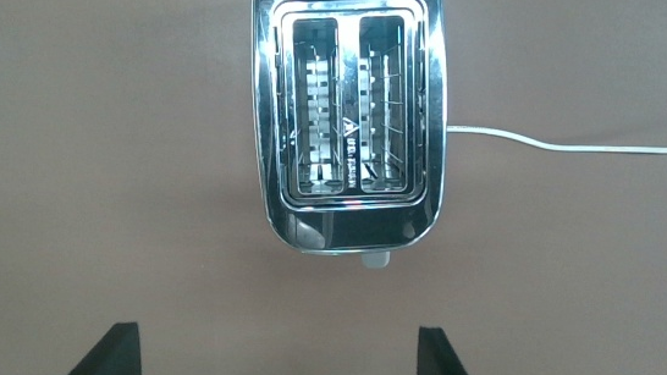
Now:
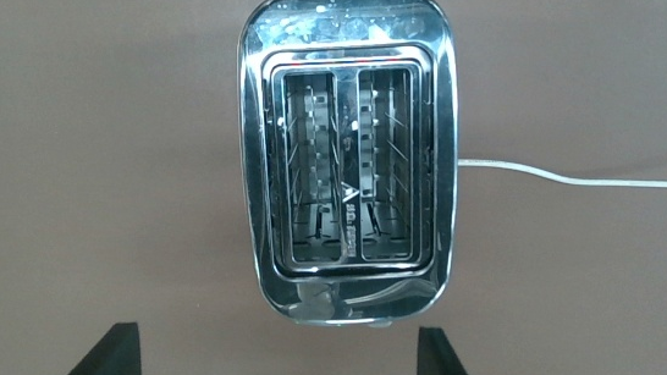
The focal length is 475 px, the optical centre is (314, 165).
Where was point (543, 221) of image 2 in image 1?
[525, 185]
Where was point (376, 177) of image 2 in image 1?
[373, 131]
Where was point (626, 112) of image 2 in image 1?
[598, 84]
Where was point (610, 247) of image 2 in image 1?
[588, 210]
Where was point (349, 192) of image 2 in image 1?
[350, 127]
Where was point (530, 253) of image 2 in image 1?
[515, 215]
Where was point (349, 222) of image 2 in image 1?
[350, 155]
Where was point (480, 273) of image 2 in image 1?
[469, 234]
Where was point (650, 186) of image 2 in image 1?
[623, 152]
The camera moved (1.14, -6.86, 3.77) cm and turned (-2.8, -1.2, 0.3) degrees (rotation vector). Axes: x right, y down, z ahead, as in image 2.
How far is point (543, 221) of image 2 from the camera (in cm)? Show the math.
In image 1: (525, 185)
Lens distortion: small
Corrected for the turn = (525, 185) rotated by (2.8, 1.2, -0.3) degrees = (537, 161)
Parallax in y = 161 - 221 = -60 px
Pixels from centre = 161 - 165 = -4 px
Depth = (focal length * move down - pixels from centre * move ahead) / parallax = (475 * (-6.86) - (-4) * 3.77) / (-60) = (-3258.5 - (-15.08)) / (-60) = -3243.42 / (-60) = 54.1 cm
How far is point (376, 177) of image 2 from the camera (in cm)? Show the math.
In image 1: (373, 131)
Lens distortion: small
Corrected for the turn = (373, 131) rotated by (2.8, 1.2, -0.3) degrees = (383, 107)
Parallax in y = 107 - 177 = -70 px
Pixels from centre = 107 - 165 = -58 px
Depth = (focal length * move down - pixels from centre * move ahead) / parallax = (475 * (-6.86) - (-58) * 3.77) / (-70) = (-3258.5 - (-218.66)) / (-70) = -3039.84 / (-70) = 43.4 cm
